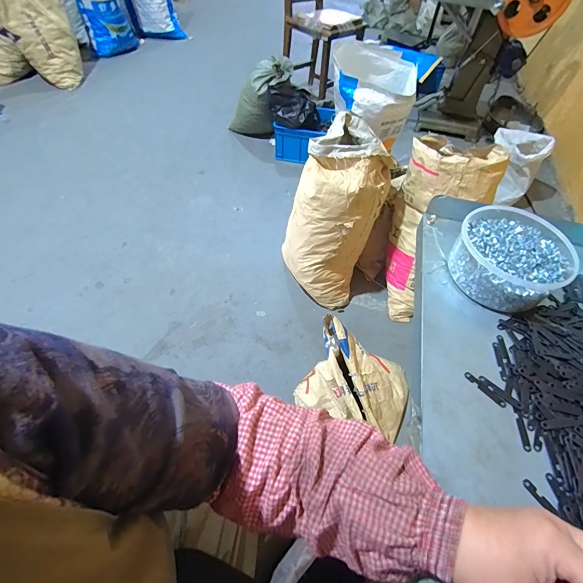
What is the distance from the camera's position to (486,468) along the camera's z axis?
0.313 metres

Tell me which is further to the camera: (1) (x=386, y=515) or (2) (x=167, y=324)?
(2) (x=167, y=324)

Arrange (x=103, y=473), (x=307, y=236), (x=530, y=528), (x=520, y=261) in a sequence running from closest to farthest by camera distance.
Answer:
(x=103, y=473)
(x=530, y=528)
(x=520, y=261)
(x=307, y=236)

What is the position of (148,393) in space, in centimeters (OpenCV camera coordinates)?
(-9.6, 6.9, 22.9)

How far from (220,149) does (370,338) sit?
1.531 meters

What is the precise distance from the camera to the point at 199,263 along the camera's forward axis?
5.118ft

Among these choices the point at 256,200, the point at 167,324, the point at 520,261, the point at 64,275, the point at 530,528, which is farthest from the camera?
the point at 256,200

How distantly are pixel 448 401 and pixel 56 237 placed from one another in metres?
1.859

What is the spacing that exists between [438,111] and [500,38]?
0.489 m

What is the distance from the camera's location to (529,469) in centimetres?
31.2

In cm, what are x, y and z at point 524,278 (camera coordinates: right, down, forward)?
(29.7, -1.6, 40.4)

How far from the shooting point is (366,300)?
1434 mm

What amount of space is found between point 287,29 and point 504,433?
282.6 centimetres

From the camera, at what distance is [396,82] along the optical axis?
141.6 centimetres

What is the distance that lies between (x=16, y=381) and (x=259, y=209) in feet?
5.573

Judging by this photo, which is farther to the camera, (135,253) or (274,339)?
(135,253)

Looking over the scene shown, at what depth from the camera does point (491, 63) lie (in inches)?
80.18

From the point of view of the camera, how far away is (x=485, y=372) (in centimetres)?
37.6

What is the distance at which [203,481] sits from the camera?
10.70 inches

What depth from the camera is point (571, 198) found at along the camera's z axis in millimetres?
1818

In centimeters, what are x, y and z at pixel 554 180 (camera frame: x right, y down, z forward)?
(166.9, -70.0, 201.2)

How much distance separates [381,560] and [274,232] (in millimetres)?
1501

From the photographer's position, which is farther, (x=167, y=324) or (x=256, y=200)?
(x=256, y=200)
